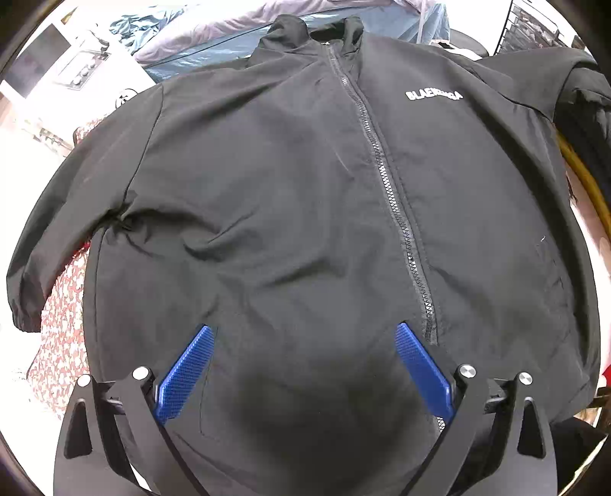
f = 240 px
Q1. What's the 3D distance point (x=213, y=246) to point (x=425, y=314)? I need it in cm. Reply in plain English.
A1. Somewhere around 22.1 cm.

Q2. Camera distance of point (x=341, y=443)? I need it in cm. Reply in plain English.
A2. 17.1 cm, roughly.

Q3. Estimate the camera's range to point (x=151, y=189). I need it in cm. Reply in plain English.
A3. It's roughly 19.2 cm from the lens.

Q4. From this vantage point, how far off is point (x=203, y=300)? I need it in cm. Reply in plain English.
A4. That's 22.2 cm.

